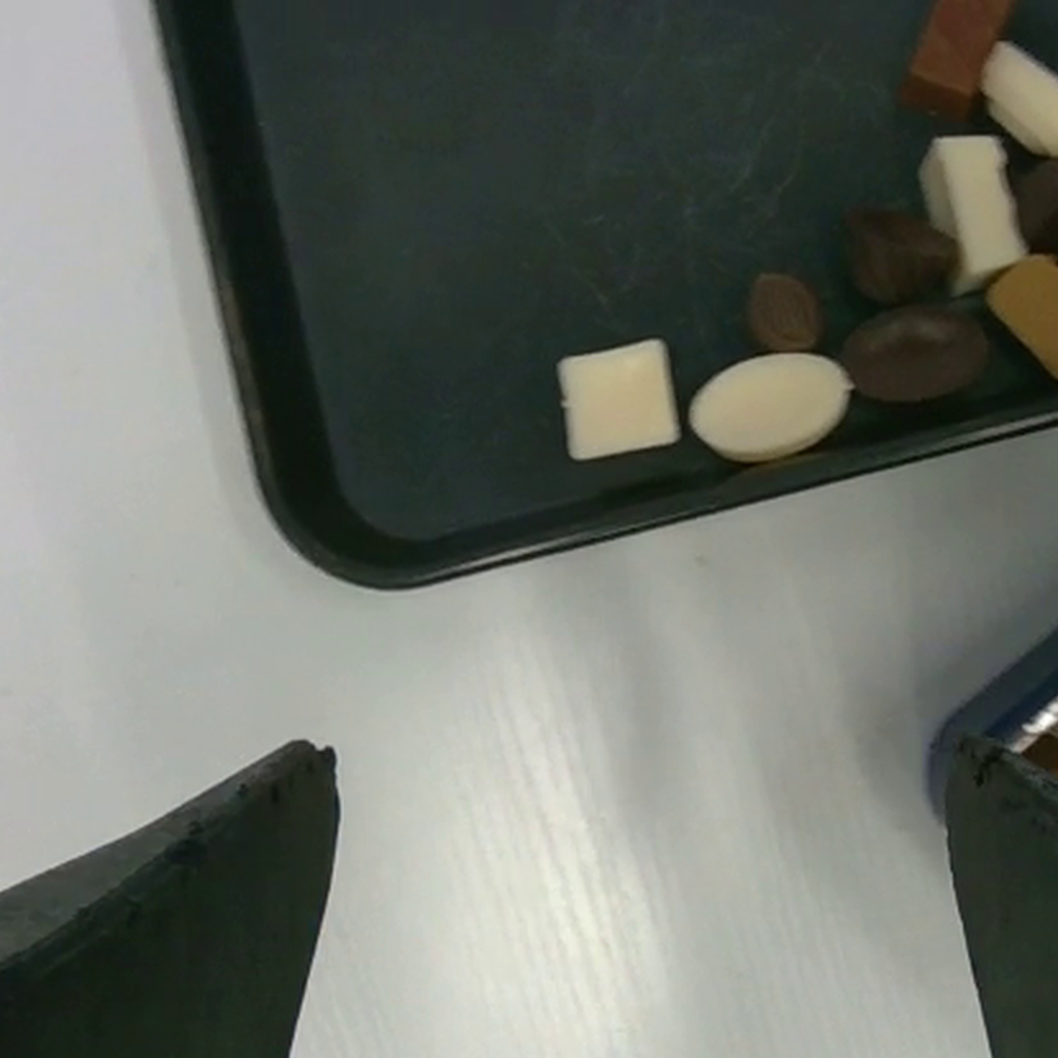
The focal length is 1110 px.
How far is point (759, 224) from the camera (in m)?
0.302
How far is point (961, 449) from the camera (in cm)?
27.3
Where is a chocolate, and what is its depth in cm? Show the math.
Pixel: (918, 352)
Edges: (841, 354), (987, 354)
Apparent size = 987 - 841 = 146 px
True size ≈ 3.6 cm
Depth = focal length × true size / apparent size = 1110 × 3.6 / 146 = 27.4 cm
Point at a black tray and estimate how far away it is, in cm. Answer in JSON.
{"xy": [511, 180], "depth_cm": 30.9}
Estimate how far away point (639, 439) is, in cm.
28.6
